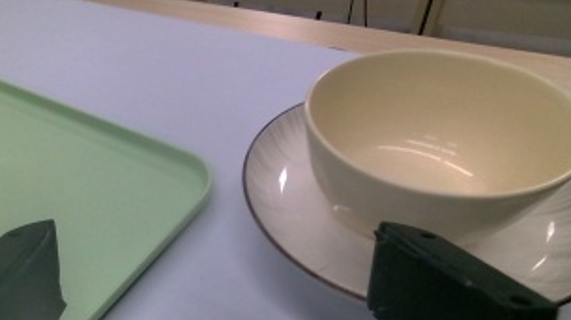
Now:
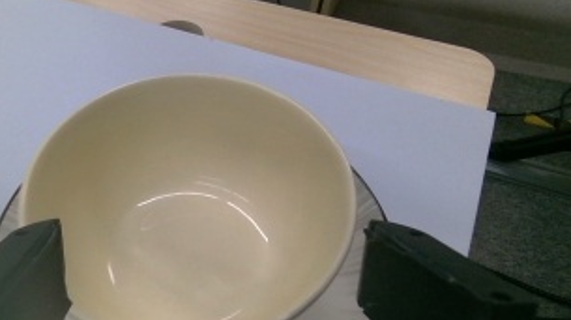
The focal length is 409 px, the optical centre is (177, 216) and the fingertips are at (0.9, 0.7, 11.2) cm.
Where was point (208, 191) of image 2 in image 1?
[413, 148]
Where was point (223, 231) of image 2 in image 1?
[428, 176]
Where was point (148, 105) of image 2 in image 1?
[374, 74]
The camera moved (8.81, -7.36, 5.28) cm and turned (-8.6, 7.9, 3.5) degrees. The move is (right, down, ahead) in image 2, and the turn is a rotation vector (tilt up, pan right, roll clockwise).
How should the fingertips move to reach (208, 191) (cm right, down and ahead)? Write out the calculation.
Same point in image 1: (413, 148)
Lens distortion: small
Corrected for the turn = (413, 148) rotated by (8.6, -7.9, -3.5) degrees = (344, 77)
Shift in x = 344 - 208 = 136 px
Pixels from centre = 344 - 177 = 167 px
Depth = (focal length × move right - pixels from centre × move ahead) / shift = (409 × 8.81 - 167 × 5.28) / 136 = (3603.29 - 881.76) / 136 = 2721.53 / 136 = 20.0 cm
Right of the camera = (x - centre x) × depth / focal length = (208 - 177) × 20.0 / 409 = 1.5 cm
Down from the camera = (y - centre y) × depth / focal length = (191 - 216) × 20.0 / 409 = -1.2 cm
Offset = (right, down, depth) - fingertips = (1.5, -1.2, 20.0) - (0.9, 0.7, 11.2) = (0.6, -1.9, 8.8) cm
Between the fingers? no
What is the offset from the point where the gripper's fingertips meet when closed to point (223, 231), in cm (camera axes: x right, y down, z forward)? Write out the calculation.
Same point in image 1: (428, 176)
Lens distortion: small
Corrected for the turn = (428, 176) rotated by (8.6, -7.9, -3.5) degrees = (357, 105)
Shift in x = 357 - 223 = 134 px
Pixels from centre = 357 - 177 = 180 px
Depth = (focal length × move right - pixels from centre × move ahead) / shift = (409 × 8.81 - 180 × 5.28) / 134 = (3603.29 - 950.4) / 134 = 2652.89 / 134 = 19.8 cm
Right of the camera = (x - centre x) × depth / focal length = (223 - 177) × 19.8 / 409 = 2.2 cm
Down from the camera = (y - centre y) × depth / focal length = (231 - 216) × 19.8 / 409 = 0.7 cm
Offset = (right, down, depth) - fingertips = (2.2, 0.7, 19.8) - (0.9, 0.7, 11.2) = (1.3, 0.0, 8.6) cm
Between the fingers? no
